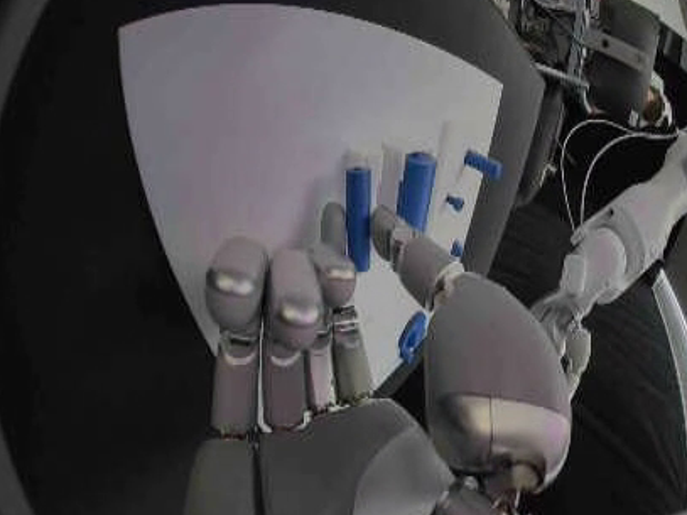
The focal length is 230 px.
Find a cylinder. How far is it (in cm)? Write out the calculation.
Pixel: (416, 189)
Opposite edges: (401, 188), (431, 193)
Size in pixels = √((431 − 401)² + (193 − 188)²) = 30 px
Actual size ≈ 2.2 cm
Depth = focal length × actual size ÷ size in pixels = 230 × 2.2 ÷ 30 = 16.9 cm
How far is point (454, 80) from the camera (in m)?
0.177
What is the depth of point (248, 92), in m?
0.081
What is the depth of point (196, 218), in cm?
8.8
